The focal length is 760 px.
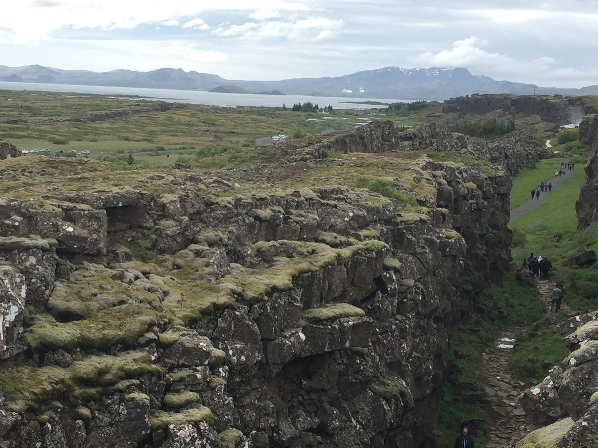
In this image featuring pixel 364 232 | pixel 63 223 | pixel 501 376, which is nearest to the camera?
pixel 63 223

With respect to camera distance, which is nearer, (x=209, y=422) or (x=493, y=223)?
(x=209, y=422)

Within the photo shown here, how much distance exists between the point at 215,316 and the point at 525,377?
28190 mm

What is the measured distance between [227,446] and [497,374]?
31.5 m

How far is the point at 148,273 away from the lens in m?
32.1

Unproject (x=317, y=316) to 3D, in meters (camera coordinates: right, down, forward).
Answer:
(0.80, 4.27, 34.41)

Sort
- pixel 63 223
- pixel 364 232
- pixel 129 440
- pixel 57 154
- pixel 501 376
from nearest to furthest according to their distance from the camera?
pixel 129 440 → pixel 63 223 → pixel 364 232 → pixel 501 376 → pixel 57 154

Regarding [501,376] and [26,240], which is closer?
[26,240]

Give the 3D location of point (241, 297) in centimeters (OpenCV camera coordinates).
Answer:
(-246, 317, 3193)

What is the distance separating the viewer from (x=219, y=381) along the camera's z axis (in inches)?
1072

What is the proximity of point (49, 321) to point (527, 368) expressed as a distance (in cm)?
3565

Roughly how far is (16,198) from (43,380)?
35.6ft

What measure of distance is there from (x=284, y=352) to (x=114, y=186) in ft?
40.7

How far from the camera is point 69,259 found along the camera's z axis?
30315mm

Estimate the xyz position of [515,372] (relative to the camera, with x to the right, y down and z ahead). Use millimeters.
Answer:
(14764, 10184, 51748)

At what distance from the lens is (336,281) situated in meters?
37.3

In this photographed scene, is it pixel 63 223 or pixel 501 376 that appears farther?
pixel 501 376

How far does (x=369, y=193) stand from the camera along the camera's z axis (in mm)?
50332

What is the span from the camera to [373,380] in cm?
3724

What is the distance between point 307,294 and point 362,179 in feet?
69.4

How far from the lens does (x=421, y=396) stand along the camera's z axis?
4367 cm

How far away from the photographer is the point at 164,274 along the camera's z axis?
1294 inches

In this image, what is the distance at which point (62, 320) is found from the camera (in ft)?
87.7
